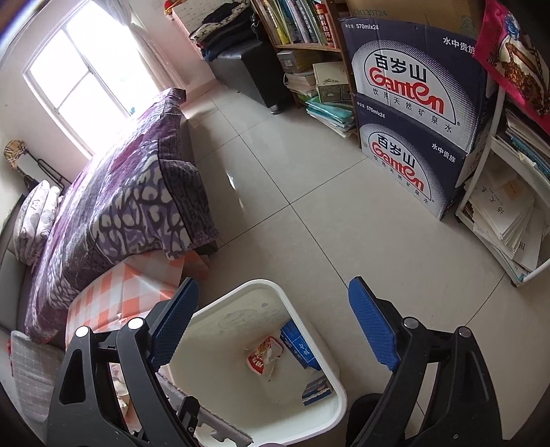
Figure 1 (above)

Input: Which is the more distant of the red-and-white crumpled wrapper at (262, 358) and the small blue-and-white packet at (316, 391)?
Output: The red-and-white crumpled wrapper
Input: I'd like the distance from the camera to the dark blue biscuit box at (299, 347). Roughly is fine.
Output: About 15 in
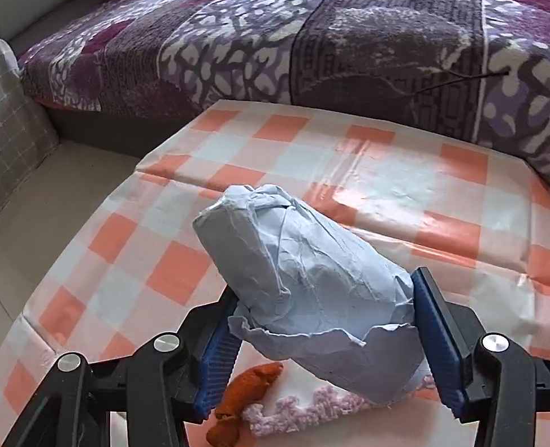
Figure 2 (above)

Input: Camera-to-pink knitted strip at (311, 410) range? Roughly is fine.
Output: About 9 in
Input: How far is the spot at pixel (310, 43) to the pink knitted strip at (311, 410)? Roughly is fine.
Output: About 17 in
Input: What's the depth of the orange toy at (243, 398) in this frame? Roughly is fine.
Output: About 9 in
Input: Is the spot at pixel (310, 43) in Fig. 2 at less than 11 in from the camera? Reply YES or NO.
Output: NO
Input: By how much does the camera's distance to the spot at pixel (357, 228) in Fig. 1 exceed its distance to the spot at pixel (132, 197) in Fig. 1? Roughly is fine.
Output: About 5 in
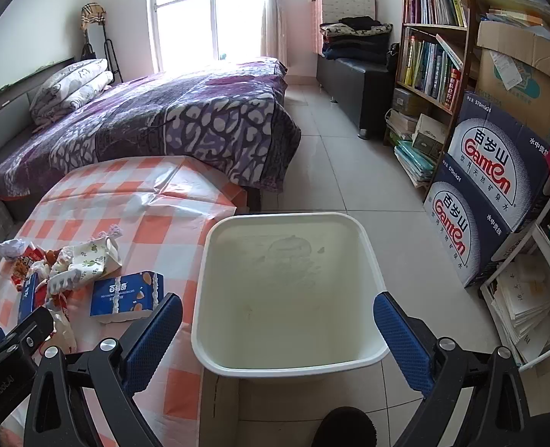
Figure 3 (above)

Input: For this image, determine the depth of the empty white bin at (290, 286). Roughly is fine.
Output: About 18 in
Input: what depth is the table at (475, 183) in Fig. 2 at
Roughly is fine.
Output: About 12 in
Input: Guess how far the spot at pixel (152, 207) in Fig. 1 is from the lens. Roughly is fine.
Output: About 17 in
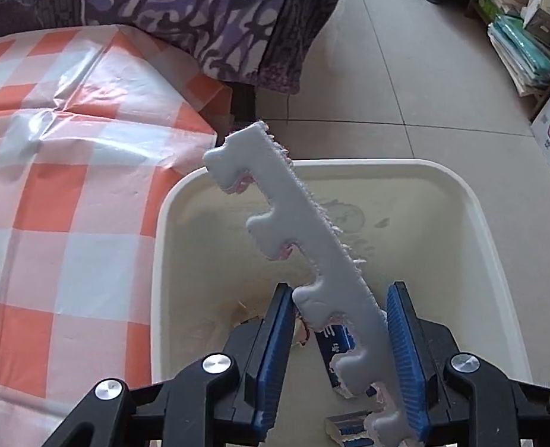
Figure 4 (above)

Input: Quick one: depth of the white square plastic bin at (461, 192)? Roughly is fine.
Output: About 10 in
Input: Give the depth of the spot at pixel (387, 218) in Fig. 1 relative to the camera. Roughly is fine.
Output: About 21 in
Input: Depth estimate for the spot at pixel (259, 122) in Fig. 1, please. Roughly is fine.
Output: About 41 in
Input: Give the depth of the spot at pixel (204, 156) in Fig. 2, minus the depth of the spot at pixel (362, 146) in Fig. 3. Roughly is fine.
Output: -27 in
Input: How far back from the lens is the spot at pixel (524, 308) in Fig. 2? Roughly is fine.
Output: About 8 in
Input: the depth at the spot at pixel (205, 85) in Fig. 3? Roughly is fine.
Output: About 27 in
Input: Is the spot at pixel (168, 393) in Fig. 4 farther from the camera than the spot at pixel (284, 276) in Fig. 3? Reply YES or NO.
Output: NO
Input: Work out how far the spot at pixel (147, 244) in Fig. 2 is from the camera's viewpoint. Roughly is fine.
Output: About 14 in
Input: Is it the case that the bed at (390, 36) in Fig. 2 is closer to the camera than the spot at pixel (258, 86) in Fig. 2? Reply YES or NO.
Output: YES
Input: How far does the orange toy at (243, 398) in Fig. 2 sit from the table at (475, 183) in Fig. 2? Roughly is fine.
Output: About 12 in
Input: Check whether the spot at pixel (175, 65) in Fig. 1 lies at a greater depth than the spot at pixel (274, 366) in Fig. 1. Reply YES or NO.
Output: YES
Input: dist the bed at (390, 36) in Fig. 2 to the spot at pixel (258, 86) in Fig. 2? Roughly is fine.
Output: About 8 in
